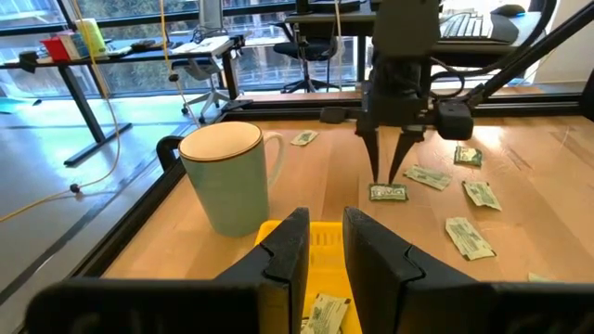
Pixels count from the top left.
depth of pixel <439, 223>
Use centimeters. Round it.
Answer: 36 cm
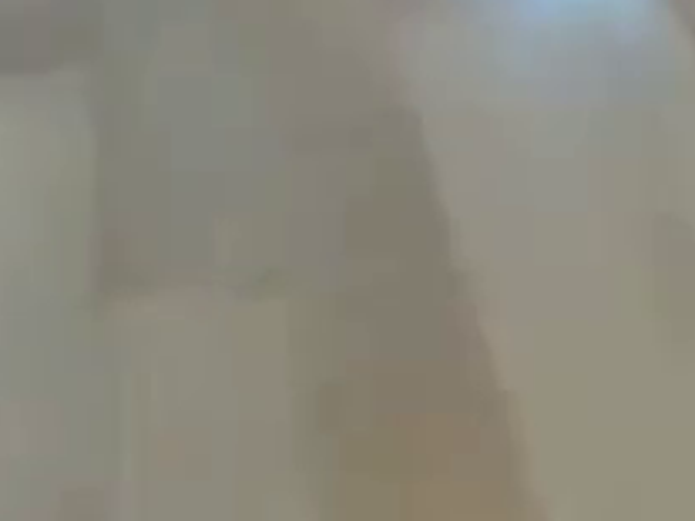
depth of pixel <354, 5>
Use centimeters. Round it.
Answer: 37 cm
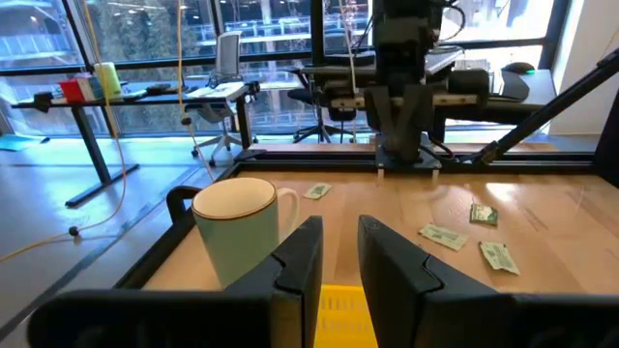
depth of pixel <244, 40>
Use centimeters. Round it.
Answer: 302 cm
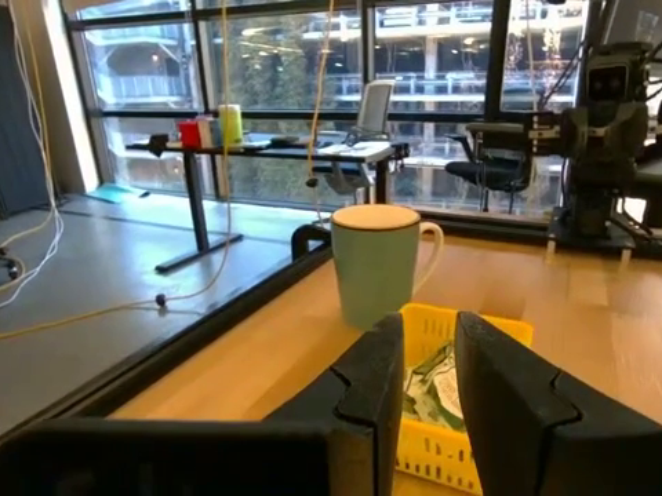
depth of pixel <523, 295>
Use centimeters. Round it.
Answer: 54 cm
